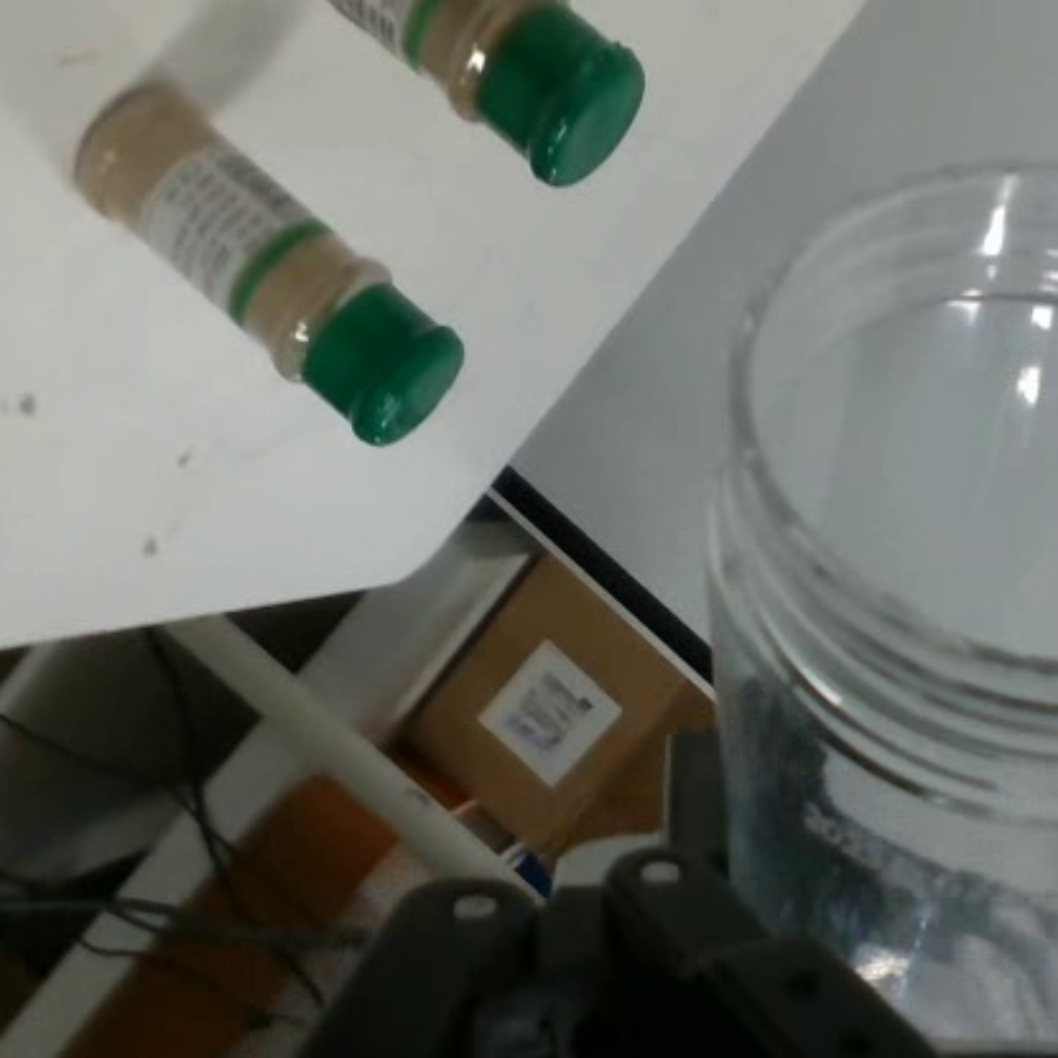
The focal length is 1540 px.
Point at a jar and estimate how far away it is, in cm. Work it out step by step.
Position in the image: (325, 307)
Endpoints: (101, 114), (432, 410)
Size in the image = √((432 - 101)² + (410 - 114)²) = 444 px
Physical size ≈ 10.7 cm
Depth = focal length × physical size / size in the image = 1540 × 10.7 / 444 = 37.1 cm
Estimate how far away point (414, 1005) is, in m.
0.123
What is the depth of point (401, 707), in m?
1.358
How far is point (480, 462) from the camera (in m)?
0.789
